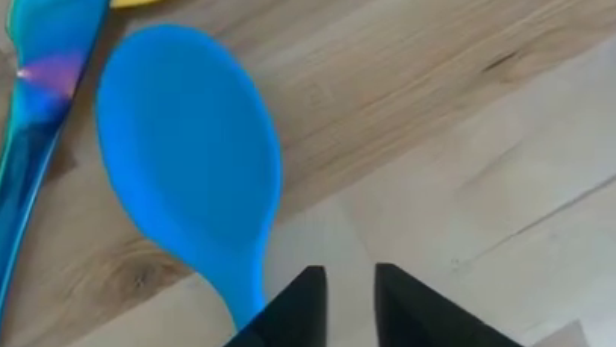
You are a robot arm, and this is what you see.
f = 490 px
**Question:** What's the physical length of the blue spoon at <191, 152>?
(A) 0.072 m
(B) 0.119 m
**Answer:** A

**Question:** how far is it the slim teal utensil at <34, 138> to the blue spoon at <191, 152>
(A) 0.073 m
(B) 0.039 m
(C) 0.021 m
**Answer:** B

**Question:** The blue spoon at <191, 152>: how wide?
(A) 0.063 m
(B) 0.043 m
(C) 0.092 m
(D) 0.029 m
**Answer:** B

